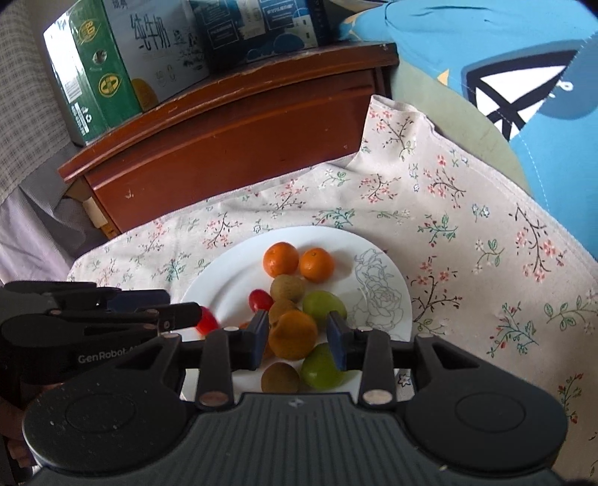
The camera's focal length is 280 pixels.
Is it more than 14 centimetres from the camera to the orange at 292,334? Reply YES or NO.
=> YES
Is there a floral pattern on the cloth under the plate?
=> Yes, the cloth has a floral pattern.
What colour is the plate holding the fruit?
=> White
From the brown wooden cabinet at 231,135, how far is the orange at 292,334?
=> Roughly 25.8 centimetres
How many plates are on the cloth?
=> One plate
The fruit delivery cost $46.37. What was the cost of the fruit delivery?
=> $46.37
Which of these two is further from the camera: the brown wooden cabinet at 231,135, the white plate at 389,284?
=> The brown wooden cabinet
